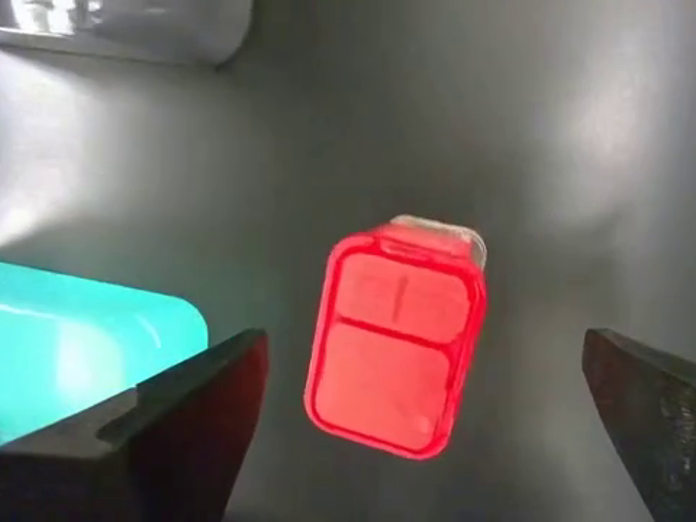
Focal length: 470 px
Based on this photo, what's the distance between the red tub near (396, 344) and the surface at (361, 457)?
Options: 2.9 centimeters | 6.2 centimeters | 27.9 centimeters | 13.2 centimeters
13.2 centimeters
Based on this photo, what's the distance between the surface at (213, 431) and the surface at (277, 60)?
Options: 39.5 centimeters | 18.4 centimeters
18.4 centimeters
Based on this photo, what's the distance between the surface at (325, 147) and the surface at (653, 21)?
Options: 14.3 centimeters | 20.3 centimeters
14.3 centimeters
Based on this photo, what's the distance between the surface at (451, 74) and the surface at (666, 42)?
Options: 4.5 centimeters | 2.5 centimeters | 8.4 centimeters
8.4 centimeters
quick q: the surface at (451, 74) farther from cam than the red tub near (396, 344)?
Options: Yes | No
Yes
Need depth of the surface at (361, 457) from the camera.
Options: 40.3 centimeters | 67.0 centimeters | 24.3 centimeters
24.3 centimeters
